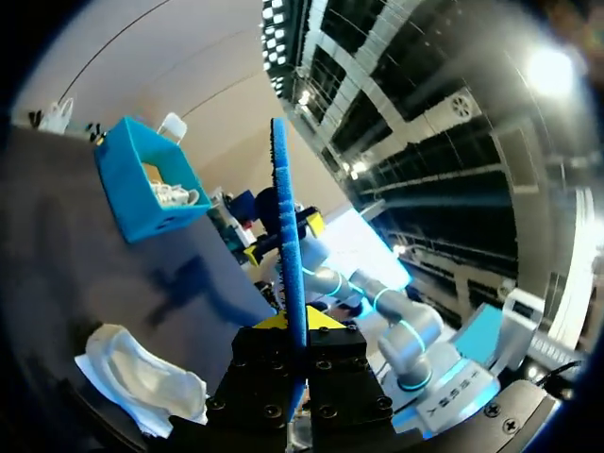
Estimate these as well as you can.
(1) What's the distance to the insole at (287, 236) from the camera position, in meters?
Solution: 0.078 meters
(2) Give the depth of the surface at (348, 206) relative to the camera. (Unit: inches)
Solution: 95.5 inches
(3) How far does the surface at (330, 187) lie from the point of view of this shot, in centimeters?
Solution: 246.8 centimeters
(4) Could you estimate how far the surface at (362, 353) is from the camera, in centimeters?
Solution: 7.0 centimeters
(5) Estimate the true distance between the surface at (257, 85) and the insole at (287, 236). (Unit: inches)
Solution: 106.1 inches
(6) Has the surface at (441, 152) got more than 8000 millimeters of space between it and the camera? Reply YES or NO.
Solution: NO
